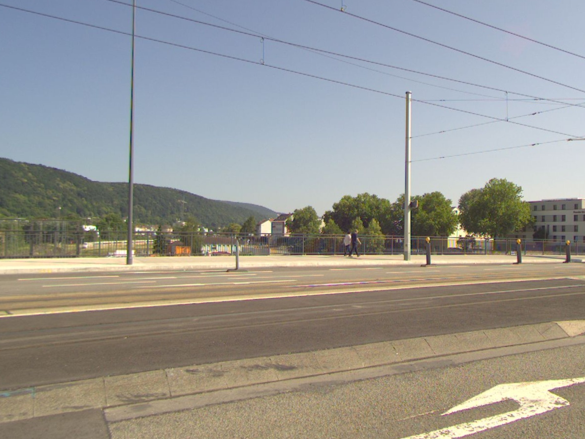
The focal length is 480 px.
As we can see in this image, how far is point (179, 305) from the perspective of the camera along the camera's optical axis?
780cm

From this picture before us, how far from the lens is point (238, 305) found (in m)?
7.90

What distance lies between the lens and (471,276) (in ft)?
43.4

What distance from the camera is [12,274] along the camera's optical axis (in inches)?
657

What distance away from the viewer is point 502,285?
11.3 meters

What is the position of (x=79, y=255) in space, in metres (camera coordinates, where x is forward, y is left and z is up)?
(23.59, 10.06, -1.67)

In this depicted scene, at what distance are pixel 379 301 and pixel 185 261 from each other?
49.2ft

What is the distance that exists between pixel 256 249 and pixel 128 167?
9930 mm

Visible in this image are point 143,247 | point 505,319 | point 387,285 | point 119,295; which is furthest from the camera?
point 143,247

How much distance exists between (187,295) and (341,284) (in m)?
3.96

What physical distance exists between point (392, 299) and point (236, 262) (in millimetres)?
15151

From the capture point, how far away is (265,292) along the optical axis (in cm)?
964

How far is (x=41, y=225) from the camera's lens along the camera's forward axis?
24339mm

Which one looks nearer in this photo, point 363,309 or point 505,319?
point 505,319

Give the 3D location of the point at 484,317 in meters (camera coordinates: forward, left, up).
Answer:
(6.87, -2.79, -1.36)

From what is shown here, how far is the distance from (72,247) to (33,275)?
8.89m

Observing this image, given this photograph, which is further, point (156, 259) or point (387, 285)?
point (156, 259)

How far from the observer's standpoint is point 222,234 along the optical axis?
28085 mm

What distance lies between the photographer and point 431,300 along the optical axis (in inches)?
338

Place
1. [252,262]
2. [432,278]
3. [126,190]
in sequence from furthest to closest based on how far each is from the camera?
[252,262]
[126,190]
[432,278]

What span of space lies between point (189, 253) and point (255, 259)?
4.48m

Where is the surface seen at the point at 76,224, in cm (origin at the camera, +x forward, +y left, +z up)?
(2489, 1075, -27)

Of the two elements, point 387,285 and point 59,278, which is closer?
point 387,285
